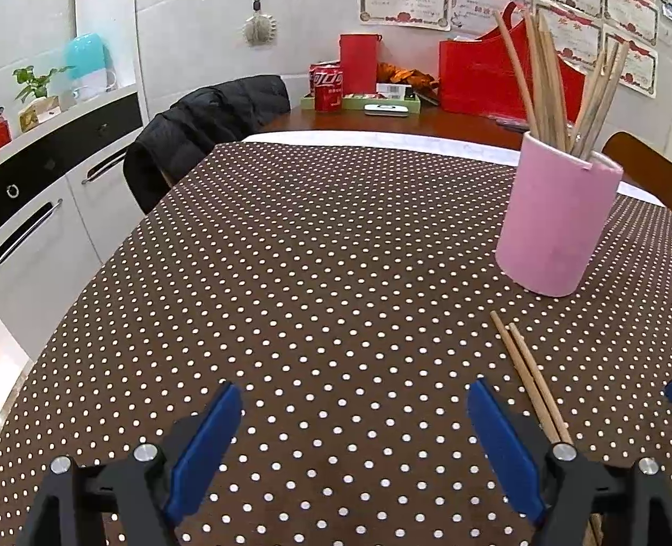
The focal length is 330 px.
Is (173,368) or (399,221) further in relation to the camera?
(399,221)

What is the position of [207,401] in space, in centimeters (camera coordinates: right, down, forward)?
(-7.1, 6.9, 16.1)

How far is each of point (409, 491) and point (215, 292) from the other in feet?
0.600

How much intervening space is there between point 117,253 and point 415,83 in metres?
0.831

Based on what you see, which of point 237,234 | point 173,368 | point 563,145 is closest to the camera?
point 173,368

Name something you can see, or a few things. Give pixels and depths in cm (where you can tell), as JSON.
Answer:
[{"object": "brown dotted tablecloth", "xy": [324, 270], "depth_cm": 24.6}, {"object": "pink holder", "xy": [557, 222], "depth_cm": 18.9}, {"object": "wooden chair", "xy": [651, 173]}, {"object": "green tray", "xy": [388, 103], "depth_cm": 70.6}, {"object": "black jacket", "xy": [200, 125], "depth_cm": 55.2}, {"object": "red can", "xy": [327, 87], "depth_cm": 65.7}]

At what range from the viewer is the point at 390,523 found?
11.2 centimetres

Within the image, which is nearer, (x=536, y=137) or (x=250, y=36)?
(x=536, y=137)

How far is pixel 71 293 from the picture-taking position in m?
0.805

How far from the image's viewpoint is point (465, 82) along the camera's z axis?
0.708m

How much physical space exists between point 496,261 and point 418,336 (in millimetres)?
113

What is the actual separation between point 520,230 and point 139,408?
0.924ft

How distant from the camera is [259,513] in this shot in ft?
0.380

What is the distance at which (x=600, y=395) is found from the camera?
0.148m

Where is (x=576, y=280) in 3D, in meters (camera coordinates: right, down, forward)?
(0.192, 0.003, 0.214)

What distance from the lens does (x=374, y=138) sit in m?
0.499

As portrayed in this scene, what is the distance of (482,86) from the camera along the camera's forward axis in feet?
2.297

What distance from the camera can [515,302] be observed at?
216 millimetres
